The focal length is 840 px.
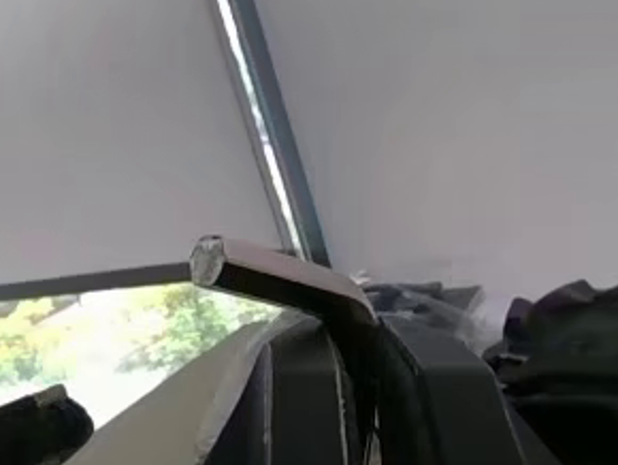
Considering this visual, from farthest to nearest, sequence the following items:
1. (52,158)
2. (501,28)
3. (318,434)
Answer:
1. (52,158)
2. (501,28)
3. (318,434)

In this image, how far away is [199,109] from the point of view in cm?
95.0

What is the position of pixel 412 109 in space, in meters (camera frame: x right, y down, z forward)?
(0.101, -0.119, 0.856)

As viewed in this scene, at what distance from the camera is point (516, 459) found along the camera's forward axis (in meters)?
0.070

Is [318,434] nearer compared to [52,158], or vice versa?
[318,434]

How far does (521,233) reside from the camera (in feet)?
2.784

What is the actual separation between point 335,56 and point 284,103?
8.5 cm

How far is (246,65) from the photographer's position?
919 mm

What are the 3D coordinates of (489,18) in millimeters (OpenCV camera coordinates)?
(156, -185, 769)

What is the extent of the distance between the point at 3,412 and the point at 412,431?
0.424 feet

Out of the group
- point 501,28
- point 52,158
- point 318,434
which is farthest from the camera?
point 52,158

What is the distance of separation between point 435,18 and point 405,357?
75.5 cm

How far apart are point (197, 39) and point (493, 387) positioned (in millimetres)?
879

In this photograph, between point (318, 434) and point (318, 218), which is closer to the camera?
point (318, 434)

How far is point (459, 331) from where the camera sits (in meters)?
0.652

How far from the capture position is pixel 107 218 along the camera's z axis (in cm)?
107.9

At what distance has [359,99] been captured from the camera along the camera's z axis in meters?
0.883

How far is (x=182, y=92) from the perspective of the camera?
0.950m

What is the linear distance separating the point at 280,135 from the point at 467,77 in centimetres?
23.5

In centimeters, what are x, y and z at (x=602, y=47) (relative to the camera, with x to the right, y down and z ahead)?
(24.3, -15.2, 73.8)

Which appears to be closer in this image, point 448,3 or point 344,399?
point 344,399

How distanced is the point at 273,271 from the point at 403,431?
0.022m

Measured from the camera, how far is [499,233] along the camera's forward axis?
860 mm
